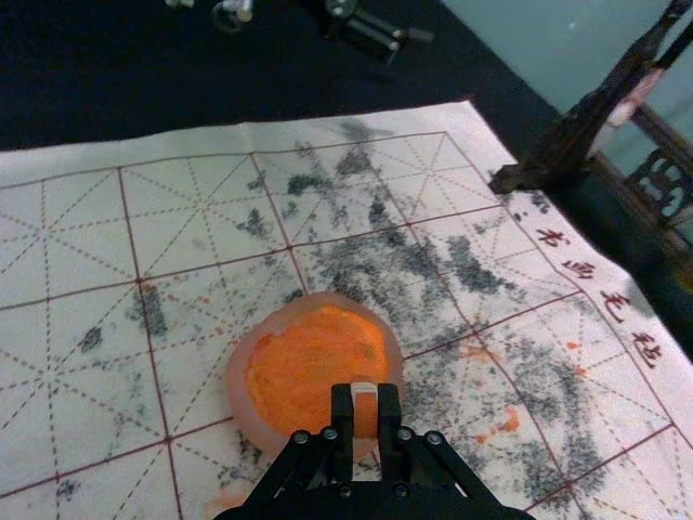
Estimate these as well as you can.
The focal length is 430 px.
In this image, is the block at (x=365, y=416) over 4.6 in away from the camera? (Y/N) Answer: Y
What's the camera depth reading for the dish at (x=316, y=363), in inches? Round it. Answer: 9 in
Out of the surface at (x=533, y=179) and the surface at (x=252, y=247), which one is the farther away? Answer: the surface at (x=533, y=179)
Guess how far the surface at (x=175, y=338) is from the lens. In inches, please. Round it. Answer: 10 in
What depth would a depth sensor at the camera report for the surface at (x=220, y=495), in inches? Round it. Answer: 8 in
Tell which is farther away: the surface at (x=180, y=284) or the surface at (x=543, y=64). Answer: the surface at (x=543, y=64)
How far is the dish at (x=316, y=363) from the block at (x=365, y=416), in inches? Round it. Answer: 4 in
